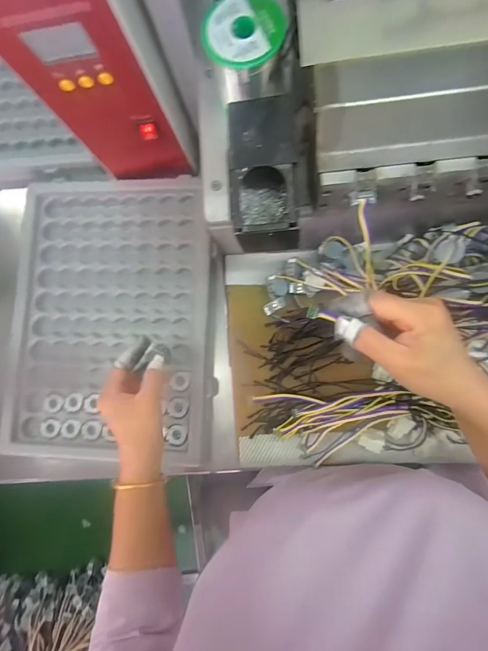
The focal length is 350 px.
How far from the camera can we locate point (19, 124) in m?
0.568

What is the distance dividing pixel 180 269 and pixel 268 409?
229 mm

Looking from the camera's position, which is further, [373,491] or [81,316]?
[81,316]

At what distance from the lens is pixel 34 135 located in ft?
1.835

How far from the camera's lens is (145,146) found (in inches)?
17.33

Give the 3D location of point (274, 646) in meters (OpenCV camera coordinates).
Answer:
(0.017, 0.174, 0.190)

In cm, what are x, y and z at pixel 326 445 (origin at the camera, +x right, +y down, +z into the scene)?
(9.6, 14.1, 41.0)

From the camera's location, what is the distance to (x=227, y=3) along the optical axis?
0.948 feet

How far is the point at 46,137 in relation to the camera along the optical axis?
553 mm

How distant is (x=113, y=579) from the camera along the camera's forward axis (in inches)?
13.07

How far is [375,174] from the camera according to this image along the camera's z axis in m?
0.270

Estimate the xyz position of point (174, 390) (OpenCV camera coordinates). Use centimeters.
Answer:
(-9.4, 8.9, 47.4)

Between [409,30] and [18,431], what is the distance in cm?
62.1

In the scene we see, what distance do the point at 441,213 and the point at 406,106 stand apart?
11.3 centimetres

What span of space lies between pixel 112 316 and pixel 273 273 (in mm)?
243

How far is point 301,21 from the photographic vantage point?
0.843ft

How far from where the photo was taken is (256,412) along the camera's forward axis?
0.431 meters

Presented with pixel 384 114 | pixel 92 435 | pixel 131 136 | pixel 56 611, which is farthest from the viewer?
pixel 56 611

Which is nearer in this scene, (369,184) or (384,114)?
(369,184)

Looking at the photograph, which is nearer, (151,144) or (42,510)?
(151,144)

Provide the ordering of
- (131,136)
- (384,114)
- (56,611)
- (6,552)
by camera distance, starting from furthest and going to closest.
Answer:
(6,552) > (56,611) > (131,136) > (384,114)

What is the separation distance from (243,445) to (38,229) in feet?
1.445

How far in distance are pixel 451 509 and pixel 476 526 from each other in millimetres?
16
